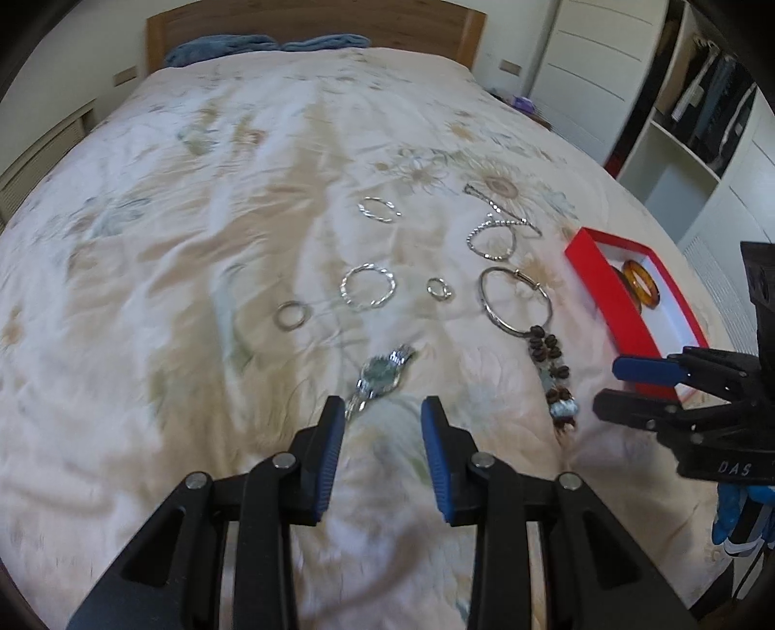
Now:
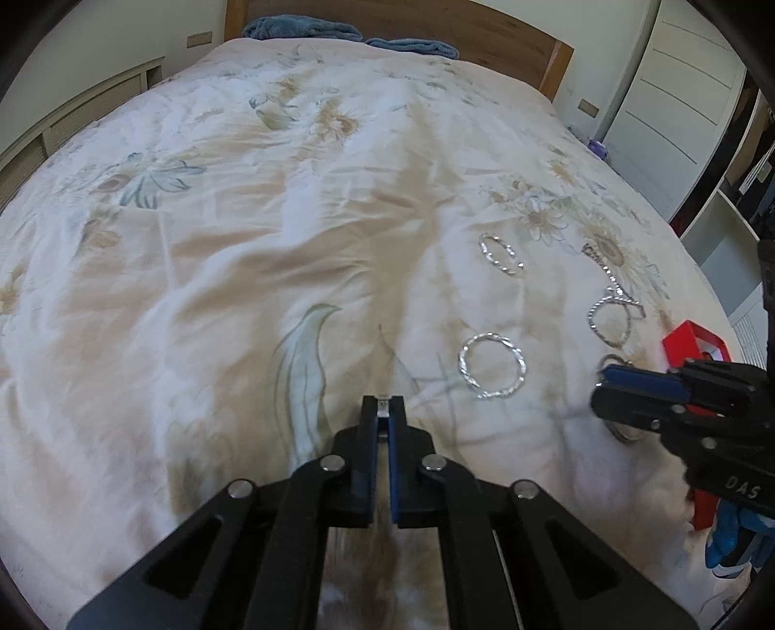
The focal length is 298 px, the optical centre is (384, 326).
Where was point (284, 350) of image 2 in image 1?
[214, 298]
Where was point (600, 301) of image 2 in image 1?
[479, 227]
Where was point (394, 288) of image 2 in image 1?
[287, 248]
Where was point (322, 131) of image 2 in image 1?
[237, 148]
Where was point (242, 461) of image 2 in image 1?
[191, 364]
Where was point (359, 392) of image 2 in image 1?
[261, 313]
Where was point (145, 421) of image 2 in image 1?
[132, 358]
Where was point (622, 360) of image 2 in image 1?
[510, 271]
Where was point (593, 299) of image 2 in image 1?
[472, 226]
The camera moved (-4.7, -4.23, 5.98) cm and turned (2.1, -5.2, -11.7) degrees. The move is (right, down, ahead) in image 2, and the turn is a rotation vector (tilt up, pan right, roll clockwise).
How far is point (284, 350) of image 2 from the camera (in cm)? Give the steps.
Same point in image 1: (214, 298)
Lens distortion: too large to triangulate
Depth by eye ≈ 12.1 cm
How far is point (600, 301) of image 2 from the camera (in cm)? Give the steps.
Same point in image 1: (479, 227)
Lens distortion: too large to triangulate
Depth by eye ≈ 20.2 cm
